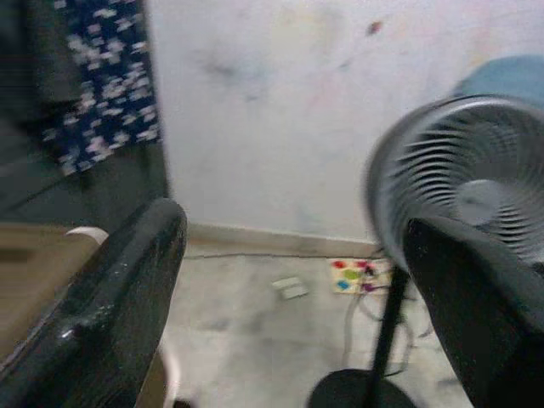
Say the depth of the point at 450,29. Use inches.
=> 40 inches
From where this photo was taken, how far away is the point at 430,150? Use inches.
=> 17 inches
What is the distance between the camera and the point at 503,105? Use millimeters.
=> 422 millimeters
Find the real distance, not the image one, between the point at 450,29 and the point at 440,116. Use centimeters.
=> 78 centimeters
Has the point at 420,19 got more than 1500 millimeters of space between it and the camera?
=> nope
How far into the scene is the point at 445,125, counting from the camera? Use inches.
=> 17 inches
